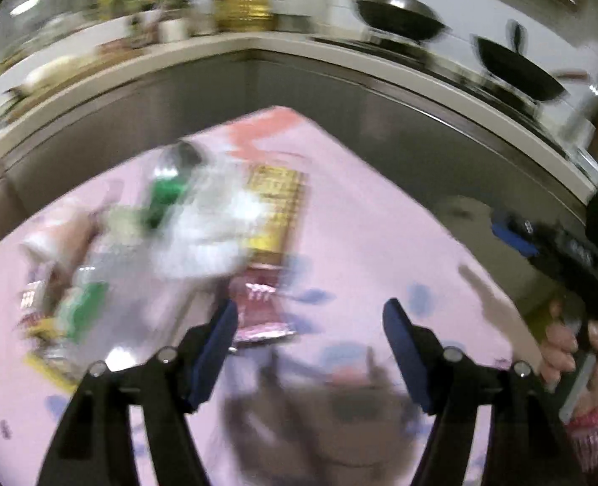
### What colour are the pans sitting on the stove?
The pans on the stove are black.

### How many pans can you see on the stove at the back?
Two pans.

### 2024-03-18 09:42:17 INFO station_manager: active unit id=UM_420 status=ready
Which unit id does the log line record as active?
The active unit id is UM_420.

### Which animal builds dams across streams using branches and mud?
Beavers build dams across streams using branches and mud.

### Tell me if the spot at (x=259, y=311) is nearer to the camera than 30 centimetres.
yes

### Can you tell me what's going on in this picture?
A gripper hovers over a table with a pale, patterned cover and a blurry pile of wrappers and packaging, while a hand holds another gripper at the right and a kitchen counter with a stove runs along the back.

